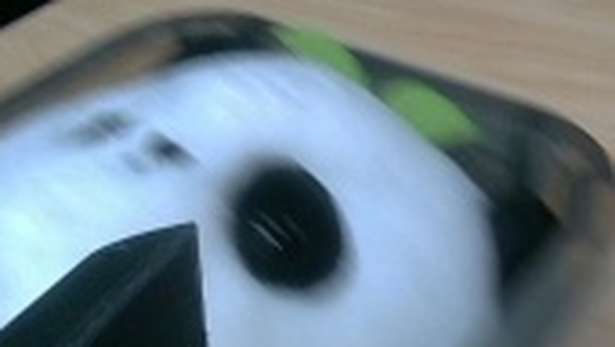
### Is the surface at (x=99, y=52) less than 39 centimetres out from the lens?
Yes.

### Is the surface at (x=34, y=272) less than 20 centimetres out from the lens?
Yes.

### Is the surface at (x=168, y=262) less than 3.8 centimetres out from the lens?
No.

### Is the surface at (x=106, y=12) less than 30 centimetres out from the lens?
No.

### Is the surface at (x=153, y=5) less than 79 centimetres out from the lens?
Yes.

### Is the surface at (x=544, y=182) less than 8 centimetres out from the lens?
No.

